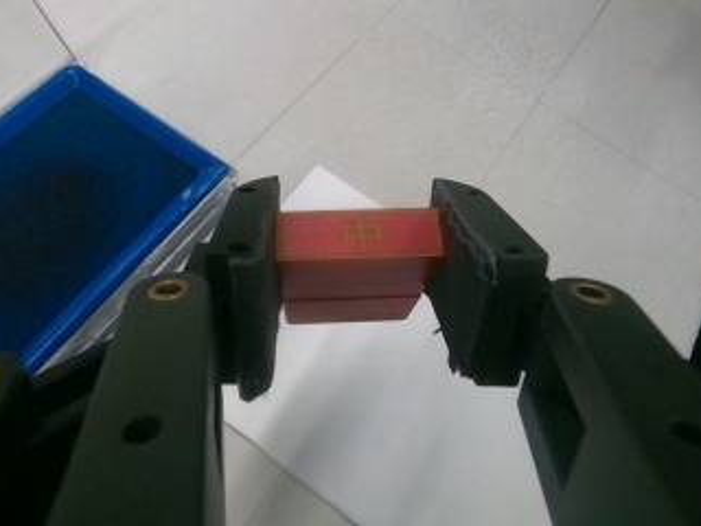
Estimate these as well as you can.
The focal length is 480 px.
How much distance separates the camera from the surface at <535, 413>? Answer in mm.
approximately 81 millimetres

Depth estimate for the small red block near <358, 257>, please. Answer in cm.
approximately 10.0 centimetres

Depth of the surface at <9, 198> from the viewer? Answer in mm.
approximately 164 millimetres

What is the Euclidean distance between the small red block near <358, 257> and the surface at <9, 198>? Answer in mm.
approximately 143 millimetres

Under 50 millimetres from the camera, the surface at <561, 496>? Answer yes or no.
no

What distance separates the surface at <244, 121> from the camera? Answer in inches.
approximately 8.3 inches

